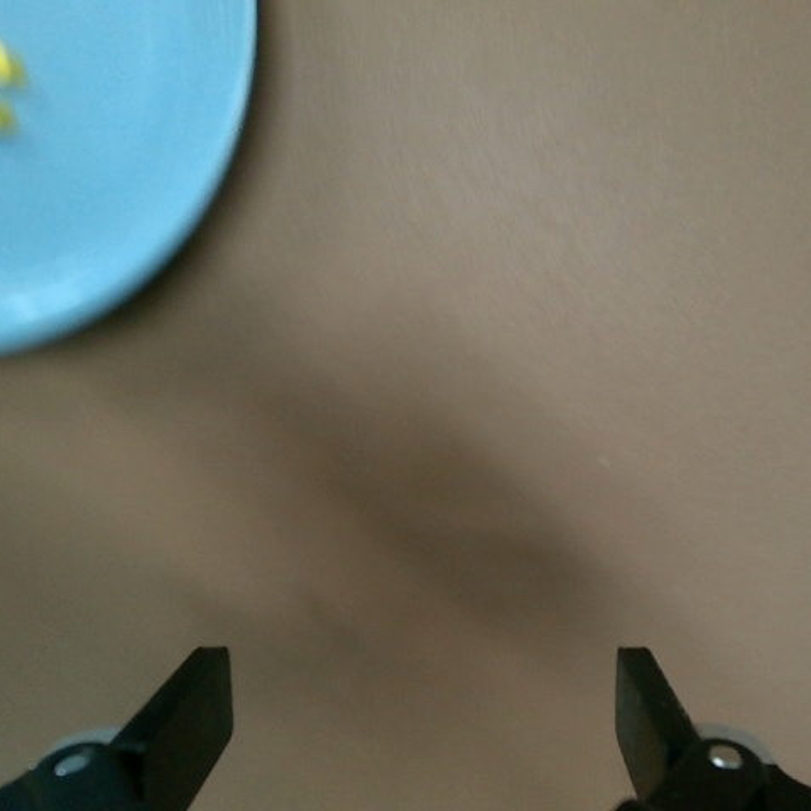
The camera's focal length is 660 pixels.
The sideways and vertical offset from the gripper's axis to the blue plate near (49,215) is 12 centimeters to the left and 12 centimeters up.
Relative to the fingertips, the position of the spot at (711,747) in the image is lower.
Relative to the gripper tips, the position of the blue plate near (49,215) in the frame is higher.
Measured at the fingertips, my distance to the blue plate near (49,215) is 18 centimeters.
